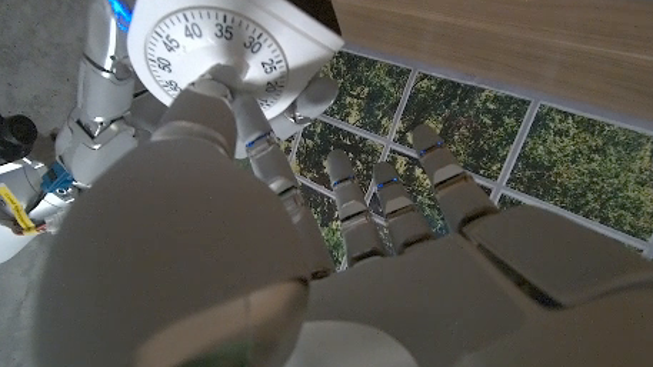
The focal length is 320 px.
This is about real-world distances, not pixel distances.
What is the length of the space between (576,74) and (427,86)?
0.222 m

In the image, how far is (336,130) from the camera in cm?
65.5

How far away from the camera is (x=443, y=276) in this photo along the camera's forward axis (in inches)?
2.60

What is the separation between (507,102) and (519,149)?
7.2 cm

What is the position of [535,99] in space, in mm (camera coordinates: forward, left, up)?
(487, -322, 119)

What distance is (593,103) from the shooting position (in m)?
0.443

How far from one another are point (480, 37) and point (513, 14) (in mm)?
72

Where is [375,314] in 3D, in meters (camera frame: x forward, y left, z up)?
(0.064, -0.010, -0.024)

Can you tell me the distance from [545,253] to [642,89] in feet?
1.450

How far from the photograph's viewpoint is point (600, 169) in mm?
454

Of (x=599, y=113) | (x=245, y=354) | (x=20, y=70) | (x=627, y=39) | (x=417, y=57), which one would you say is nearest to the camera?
(x=245, y=354)

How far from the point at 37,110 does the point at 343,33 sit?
735 mm

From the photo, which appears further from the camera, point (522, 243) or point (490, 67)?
point (490, 67)

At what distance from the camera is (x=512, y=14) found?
32.1cm

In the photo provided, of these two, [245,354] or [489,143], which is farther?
[489,143]

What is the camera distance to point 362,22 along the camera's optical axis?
1.643ft

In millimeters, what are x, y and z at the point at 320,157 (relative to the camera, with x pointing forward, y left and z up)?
(672, 12, 50)

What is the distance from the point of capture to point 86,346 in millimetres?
45

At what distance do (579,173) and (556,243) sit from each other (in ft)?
1.698

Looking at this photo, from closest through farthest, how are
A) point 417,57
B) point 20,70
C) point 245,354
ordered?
point 245,354 < point 417,57 < point 20,70

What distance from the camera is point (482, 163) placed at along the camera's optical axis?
0.525 metres

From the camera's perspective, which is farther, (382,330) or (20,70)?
(20,70)

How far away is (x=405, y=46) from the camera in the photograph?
52.0cm
